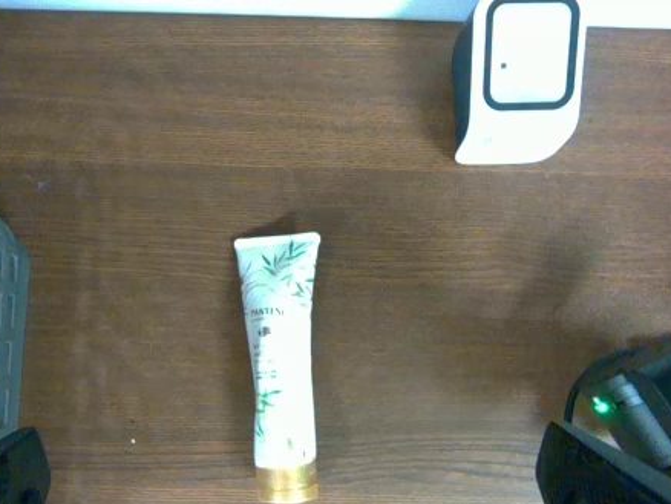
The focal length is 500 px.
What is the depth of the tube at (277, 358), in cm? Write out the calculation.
Actual size: about 21.0 cm
Edges: (277, 236), (277, 503)
Size in pixels = 503 - 236 = 267 px
Depth = focal length * actual size / size in pixels = 500 * 21.0 / 267 = 39.3 cm
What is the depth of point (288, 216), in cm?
44.7
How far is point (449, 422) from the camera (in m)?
0.43
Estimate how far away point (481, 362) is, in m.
0.43
